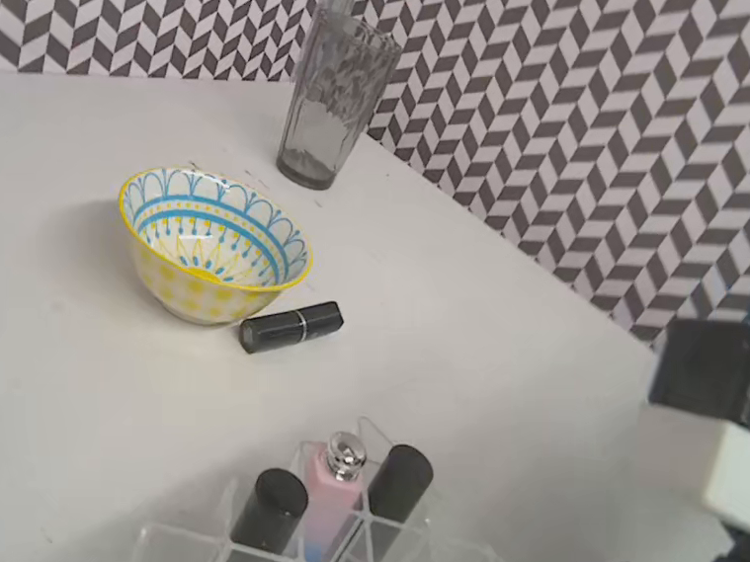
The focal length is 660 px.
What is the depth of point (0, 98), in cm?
54.4
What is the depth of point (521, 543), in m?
0.36
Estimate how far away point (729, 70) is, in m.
0.62
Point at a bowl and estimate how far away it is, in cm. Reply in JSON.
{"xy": [222, 251], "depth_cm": 45.0}
